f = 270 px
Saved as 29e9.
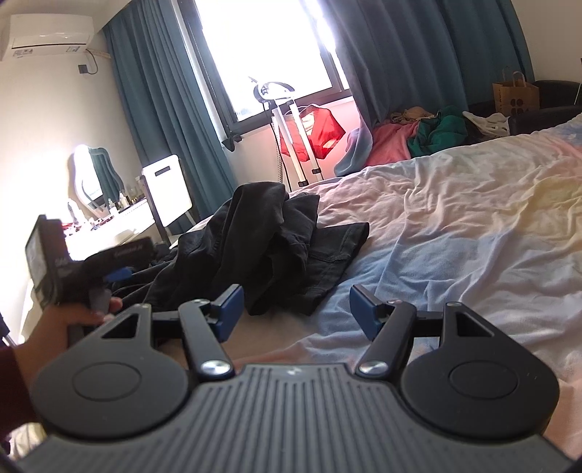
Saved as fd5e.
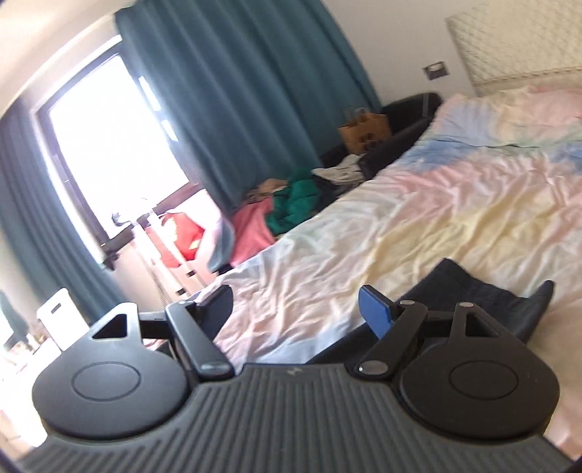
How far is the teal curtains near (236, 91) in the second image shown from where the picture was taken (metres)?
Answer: roughly 1.60 m
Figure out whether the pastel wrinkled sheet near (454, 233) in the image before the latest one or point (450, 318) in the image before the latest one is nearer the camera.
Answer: point (450, 318) in the image before the latest one
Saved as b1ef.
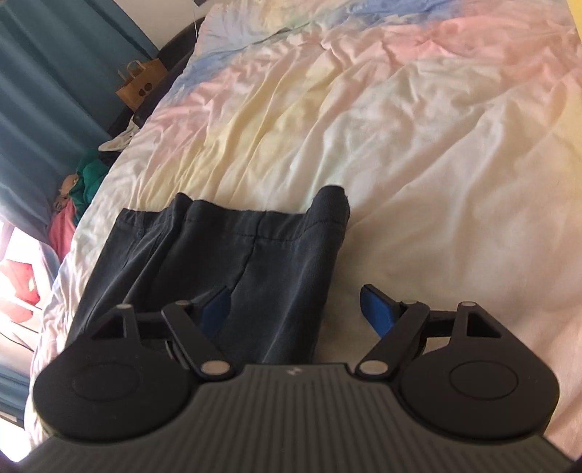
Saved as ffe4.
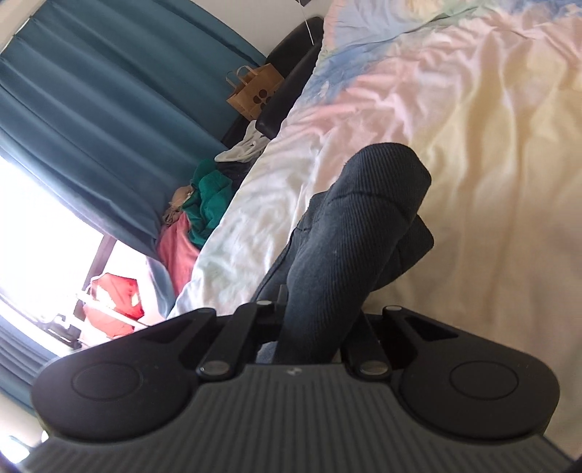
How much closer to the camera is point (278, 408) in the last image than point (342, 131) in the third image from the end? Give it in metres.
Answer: 1.64 m
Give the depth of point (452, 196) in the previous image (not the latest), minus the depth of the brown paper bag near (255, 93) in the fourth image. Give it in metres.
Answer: -1.17 m
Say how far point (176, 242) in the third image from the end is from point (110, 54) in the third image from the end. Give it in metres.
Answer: roughly 1.65 m
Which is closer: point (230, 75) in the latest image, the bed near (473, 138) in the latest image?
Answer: the bed near (473, 138) in the latest image
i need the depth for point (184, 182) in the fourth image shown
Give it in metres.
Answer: roughly 1.43 m
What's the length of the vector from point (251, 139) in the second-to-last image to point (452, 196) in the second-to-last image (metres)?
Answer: roughly 0.25 m
